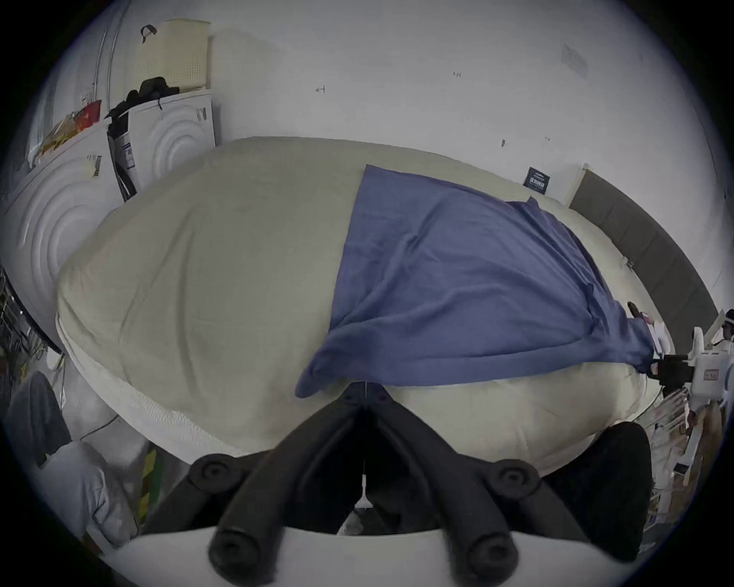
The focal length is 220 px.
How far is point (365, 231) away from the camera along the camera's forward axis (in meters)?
0.293

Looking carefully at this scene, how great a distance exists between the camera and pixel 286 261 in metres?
0.241

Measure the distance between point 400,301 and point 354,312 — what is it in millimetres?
51

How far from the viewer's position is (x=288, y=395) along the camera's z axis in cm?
15.2

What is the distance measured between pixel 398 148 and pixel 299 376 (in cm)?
106.8

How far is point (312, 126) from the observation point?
87.8 cm

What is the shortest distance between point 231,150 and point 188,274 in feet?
2.561

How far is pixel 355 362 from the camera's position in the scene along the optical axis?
176mm

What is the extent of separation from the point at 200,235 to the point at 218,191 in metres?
0.170

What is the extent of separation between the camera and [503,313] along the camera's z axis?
0.231 m

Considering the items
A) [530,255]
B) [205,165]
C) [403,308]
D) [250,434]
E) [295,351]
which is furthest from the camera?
[205,165]

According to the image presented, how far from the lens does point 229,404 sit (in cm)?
13.6

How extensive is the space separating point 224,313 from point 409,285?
0.198 metres

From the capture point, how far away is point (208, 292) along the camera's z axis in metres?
0.196

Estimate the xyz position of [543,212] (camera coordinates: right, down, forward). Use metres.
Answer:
(0.475, -0.223, 0.432)

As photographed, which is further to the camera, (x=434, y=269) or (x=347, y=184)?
(x=347, y=184)

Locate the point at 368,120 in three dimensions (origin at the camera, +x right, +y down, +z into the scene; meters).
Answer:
(0.006, -0.861, 0.851)

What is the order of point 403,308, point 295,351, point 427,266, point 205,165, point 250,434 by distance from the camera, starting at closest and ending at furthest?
point 250,434 → point 295,351 → point 403,308 → point 427,266 → point 205,165

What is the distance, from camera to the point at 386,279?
0.231 meters

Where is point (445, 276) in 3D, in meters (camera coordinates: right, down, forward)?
(0.096, -0.023, 0.256)

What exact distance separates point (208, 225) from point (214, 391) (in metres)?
0.262

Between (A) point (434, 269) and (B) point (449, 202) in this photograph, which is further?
(B) point (449, 202)

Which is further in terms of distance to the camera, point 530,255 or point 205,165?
point 205,165
